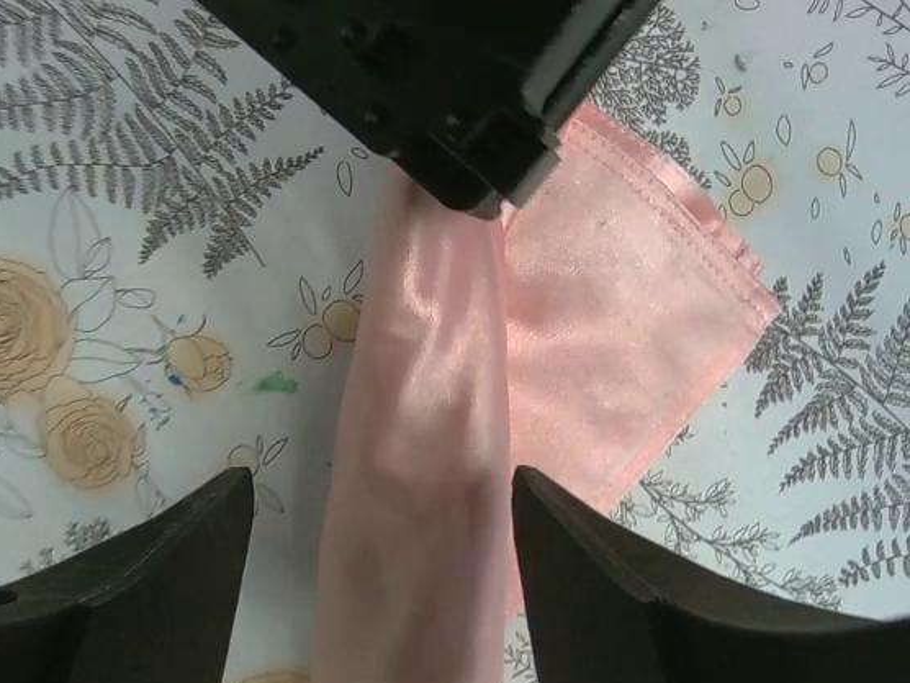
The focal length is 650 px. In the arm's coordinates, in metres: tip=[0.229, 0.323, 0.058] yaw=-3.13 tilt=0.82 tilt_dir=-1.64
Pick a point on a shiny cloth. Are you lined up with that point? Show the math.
Shiny cloth: pixel (555, 336)
Going straight down, the gripper lands at: (376, 470)
Offset right in the image ≈ 0.054 m
Offset up in the image ≈ 0.035 m
Image right, in the arm's axes = (cos(yaw), sin(yaw)) = (cos(-3.13), sin(-3.13)) = (-1.000, -0.012)
Image up, in the arm's axes = (-sin(yaw), cos(yaw)) = (0.012, -1.000)
Move = offset right * image right + offset up * image up = 0.054 * (-1.000, -0.012) + 0.035 * (0.012, -1.000) = (-0.054, -0.036) m
Goal = tip + move = (0.229, 0.323) + (-0.054, -0.036) = (0.175, 0.287) m
Distance to move = sqrt((-0.054)^2 + (-0.036)^2) = 0.065 m
Lined up (within 0.02 m)? 0.065 >= 0.02, so no
